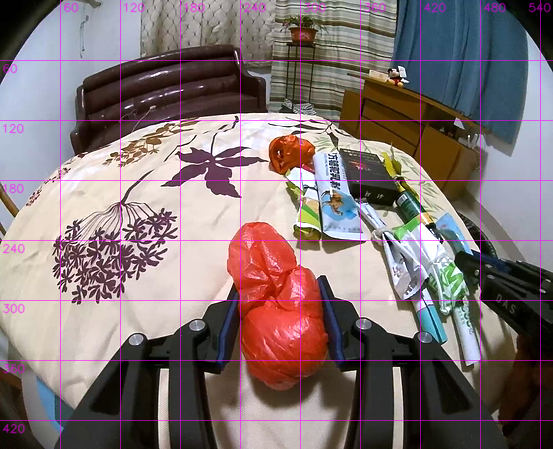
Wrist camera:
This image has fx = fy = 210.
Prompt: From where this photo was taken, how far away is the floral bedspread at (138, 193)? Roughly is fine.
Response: 8 inches

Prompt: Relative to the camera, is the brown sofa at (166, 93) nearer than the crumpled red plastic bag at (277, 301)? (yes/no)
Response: no

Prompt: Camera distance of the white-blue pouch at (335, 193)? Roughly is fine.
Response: 7 inches

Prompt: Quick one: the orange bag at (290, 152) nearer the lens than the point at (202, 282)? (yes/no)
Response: no

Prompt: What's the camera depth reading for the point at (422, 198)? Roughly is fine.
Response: 9 inches

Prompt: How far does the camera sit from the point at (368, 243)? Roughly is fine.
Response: 7 inches

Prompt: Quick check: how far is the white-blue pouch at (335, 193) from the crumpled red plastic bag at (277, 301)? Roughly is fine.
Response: 4 inches

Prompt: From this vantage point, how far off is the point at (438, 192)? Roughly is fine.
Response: 9 inches

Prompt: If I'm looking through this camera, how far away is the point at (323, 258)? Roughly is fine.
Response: 6 inches

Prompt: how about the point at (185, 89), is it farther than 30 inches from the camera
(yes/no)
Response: yes

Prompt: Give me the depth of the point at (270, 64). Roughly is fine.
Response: 78 inches

